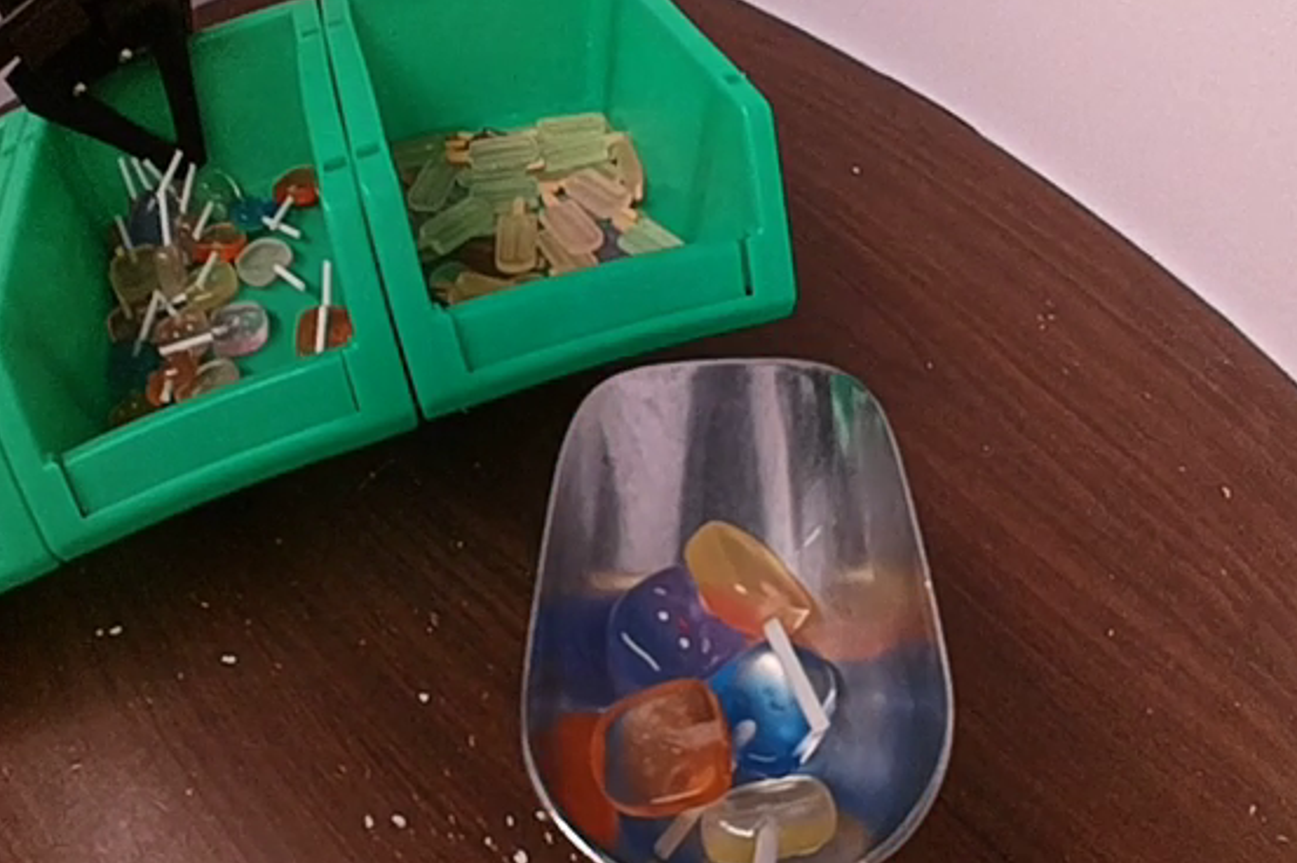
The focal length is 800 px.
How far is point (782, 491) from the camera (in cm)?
14.4
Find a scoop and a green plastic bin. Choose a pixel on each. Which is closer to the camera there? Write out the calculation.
Scoop: pixel (777, 449), depth ≈ 14.8 cm
Green plastic bin: pixel (470, 45), depth ≈ 26.9 cm
Comparison: 14.8 < 26.9
Closer: scoop
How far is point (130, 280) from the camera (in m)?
0.23
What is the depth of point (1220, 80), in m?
0.38
